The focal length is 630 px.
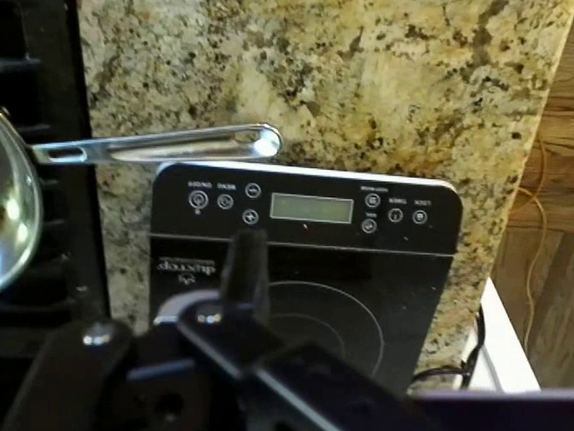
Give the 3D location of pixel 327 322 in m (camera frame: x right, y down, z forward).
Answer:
(0.043, 0.112, 0.656)

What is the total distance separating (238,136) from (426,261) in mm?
255

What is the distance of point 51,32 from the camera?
20.50 inches

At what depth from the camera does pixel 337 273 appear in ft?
2.036

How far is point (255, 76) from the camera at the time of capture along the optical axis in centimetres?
56.4

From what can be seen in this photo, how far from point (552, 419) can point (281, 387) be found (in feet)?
0.133

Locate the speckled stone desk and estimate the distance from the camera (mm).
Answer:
[317,41], 547 mm

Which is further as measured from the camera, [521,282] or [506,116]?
[521,282]

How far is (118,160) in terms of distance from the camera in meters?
0.495

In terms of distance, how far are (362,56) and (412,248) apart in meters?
0.191

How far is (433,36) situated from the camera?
21.56 inches

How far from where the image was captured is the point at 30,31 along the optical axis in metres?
0.516

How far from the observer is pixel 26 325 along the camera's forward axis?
71.4cm

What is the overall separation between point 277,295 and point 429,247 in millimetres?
159

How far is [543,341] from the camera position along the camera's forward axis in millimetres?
2216

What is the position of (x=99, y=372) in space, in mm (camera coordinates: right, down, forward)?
(-29, 25, 100)

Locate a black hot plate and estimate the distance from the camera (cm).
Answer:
(360, 263), 61.4 cm

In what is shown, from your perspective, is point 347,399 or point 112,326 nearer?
point 347,399

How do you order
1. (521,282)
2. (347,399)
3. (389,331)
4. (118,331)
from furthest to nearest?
(521,282)
(389,331)
(118,331)
(347,399)
